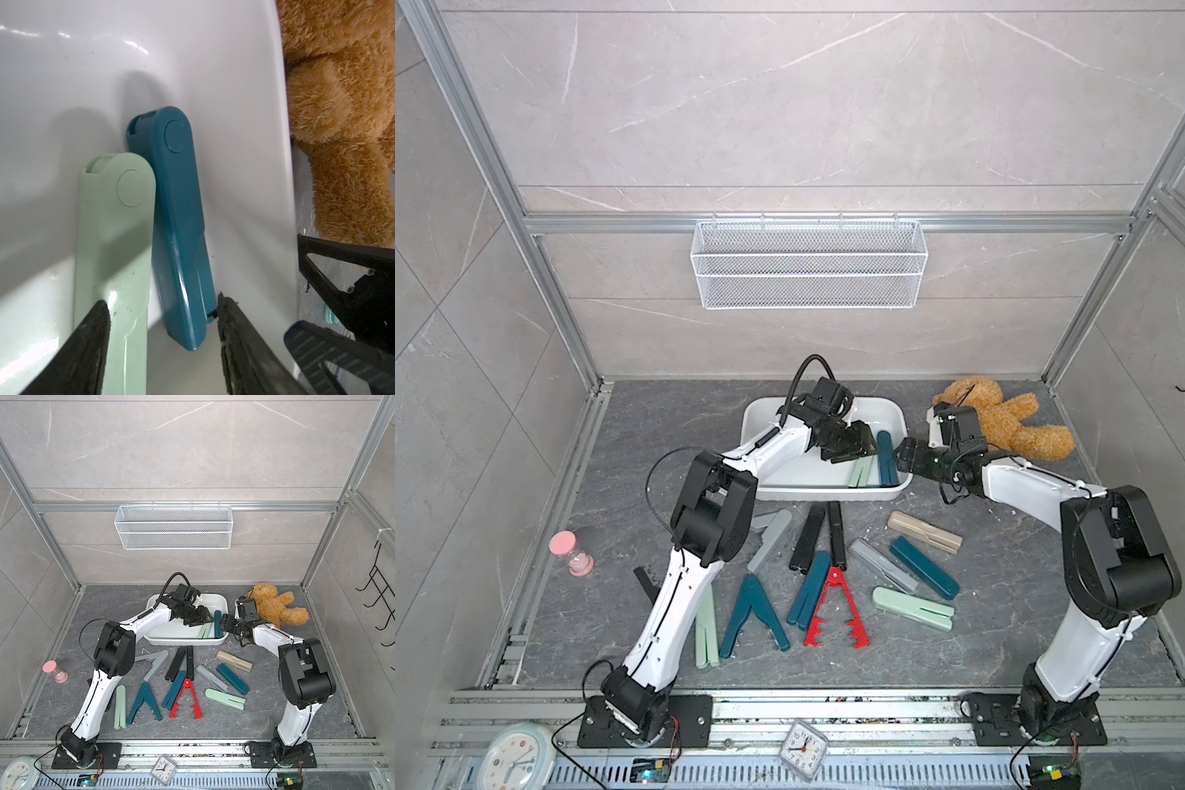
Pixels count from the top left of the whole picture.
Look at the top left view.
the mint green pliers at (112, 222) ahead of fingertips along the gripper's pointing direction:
16 mm
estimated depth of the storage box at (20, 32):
87 mm
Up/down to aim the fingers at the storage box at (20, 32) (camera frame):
up
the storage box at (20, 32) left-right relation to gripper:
left
